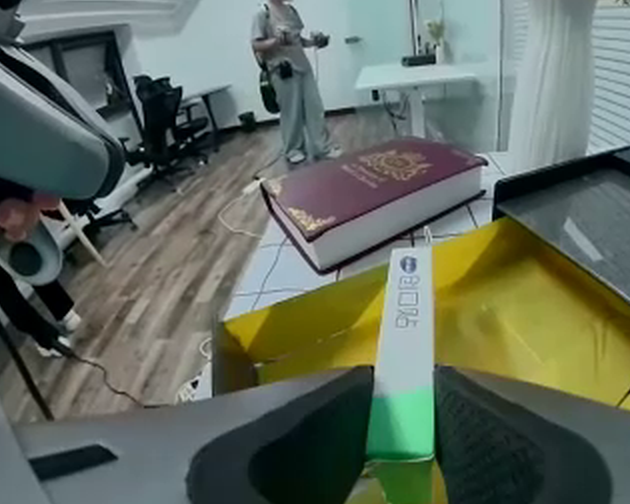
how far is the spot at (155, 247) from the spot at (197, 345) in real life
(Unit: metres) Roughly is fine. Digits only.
1.1

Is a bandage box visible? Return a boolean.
True

